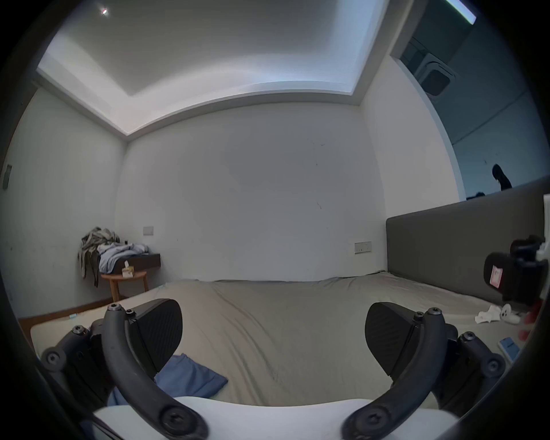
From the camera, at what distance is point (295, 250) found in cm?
137.3

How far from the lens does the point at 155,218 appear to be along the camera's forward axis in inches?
58.01

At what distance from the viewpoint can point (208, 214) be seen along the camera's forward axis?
4.745 ft

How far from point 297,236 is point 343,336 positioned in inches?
37.42

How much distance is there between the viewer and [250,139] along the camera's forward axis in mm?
1494

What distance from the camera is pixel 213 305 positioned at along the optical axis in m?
0.832

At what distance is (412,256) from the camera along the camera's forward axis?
2.955ft

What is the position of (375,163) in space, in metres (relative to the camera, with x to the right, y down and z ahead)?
(1.019, -0.587, 1.394)

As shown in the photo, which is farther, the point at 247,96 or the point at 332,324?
the point at 247,96

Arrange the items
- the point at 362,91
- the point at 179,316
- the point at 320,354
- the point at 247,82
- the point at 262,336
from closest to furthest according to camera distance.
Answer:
the point at 179,316, the point at 320,354, the point at 262,336, the point at 362,91, the point at 247,82

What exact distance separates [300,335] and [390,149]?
61.47 inches

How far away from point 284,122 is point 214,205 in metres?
1.102

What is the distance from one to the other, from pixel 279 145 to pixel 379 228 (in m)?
1.241

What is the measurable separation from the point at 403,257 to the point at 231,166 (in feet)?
5.650

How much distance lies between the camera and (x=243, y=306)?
2.768 feet

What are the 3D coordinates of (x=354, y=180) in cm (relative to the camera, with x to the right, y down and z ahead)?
(74.6, -37.9, 139.3)

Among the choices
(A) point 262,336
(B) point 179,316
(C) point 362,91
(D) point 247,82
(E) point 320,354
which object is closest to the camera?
(B) point 179,316

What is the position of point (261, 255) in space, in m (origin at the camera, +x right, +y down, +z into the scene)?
(-0.115, 0.302, 1.387)

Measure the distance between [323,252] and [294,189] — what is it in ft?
1.995

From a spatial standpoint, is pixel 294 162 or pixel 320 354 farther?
pixel 294 162

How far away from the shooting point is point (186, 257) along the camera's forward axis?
1.422m

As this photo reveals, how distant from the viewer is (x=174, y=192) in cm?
148.9

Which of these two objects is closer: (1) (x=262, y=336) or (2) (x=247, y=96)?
(1) (x=262, y=336)
